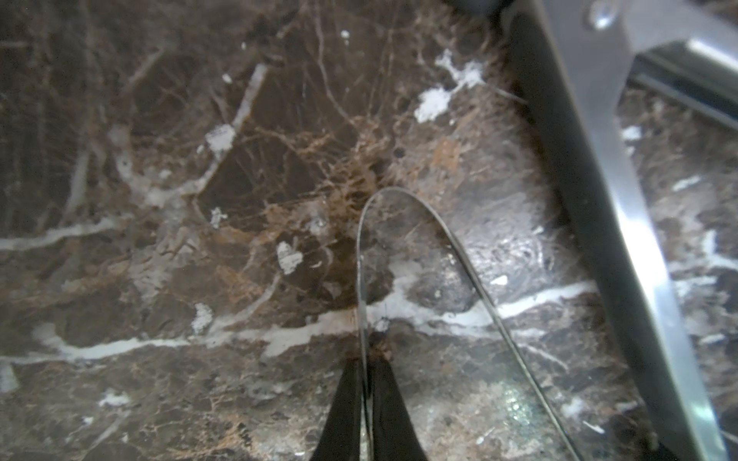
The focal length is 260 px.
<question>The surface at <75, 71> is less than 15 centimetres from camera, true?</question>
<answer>yes</answer>
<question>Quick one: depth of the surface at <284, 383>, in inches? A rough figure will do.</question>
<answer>roughly 4 inches</answer>
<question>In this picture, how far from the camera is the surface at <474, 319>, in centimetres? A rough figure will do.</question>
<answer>roughly 9 centimetres</answer>
